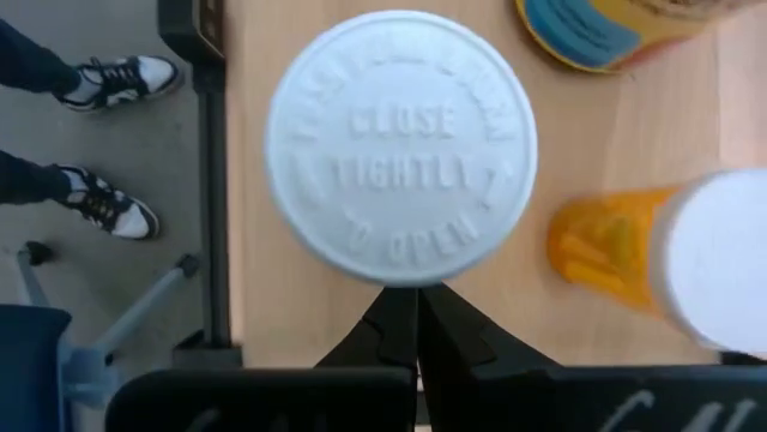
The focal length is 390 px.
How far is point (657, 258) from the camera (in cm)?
9.3
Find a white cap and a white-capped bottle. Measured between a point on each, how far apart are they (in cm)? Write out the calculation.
White cap: pixel (671, 251), depth ≈ 9.1 cm
White-capped bottle: pixel (402, 143), depth ≈ 8.1 cm
Difference across the image ≈ 6.9 cm
Depth difference = 9.1 − 8.1 = 1.0 cm
Straight-line distance = √(difference across the image² + depth difference²) = √(6.9² + 1.0²) = 7.0 cm
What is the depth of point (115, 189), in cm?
95.3
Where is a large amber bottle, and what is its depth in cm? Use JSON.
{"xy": [611, 24], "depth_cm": 11.7}
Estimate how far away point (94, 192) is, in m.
0.911
